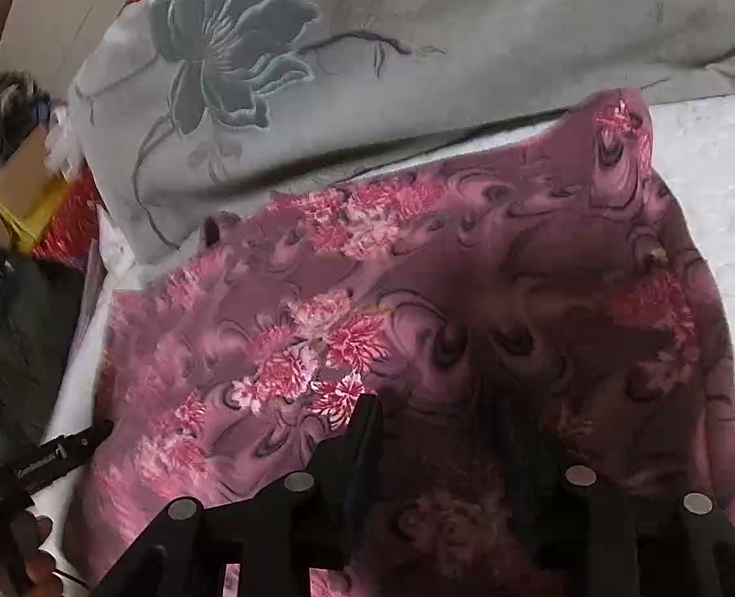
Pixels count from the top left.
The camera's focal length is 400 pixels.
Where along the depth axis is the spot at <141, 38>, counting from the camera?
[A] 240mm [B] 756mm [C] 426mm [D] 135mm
[A]
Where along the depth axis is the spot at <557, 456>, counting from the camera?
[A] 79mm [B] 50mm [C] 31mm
[A]
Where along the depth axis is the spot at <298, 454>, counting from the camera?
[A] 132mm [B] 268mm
[A]
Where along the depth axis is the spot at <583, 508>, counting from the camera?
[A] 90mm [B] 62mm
[B]
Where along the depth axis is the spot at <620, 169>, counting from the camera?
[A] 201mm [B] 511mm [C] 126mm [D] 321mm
[C]
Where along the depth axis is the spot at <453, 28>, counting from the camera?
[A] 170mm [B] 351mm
[A]
